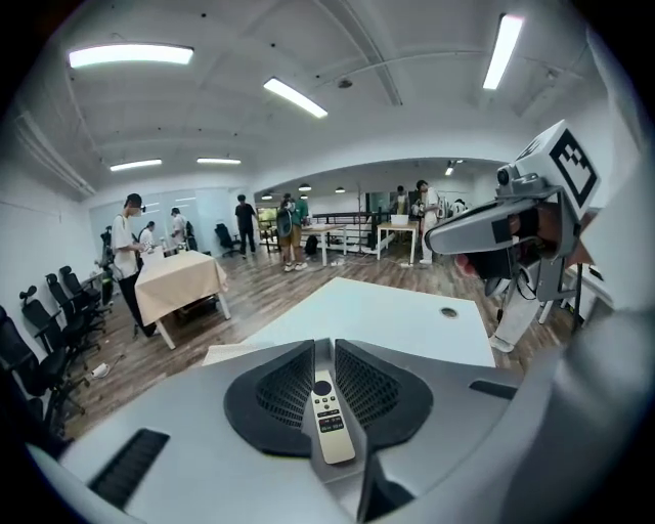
What's the distance from my viewpoint to the spot at pixel <220, 223>?
Roughly 4.62 m from the viewpoint.

What depth does the camera see the spot at pixel <312, 141> at?
3.48 m.

Given the spot at pixel <297, 143> and the spot at pixel <365, 288>, return the one closer to the camera.
the spot at pixel <365, 288>

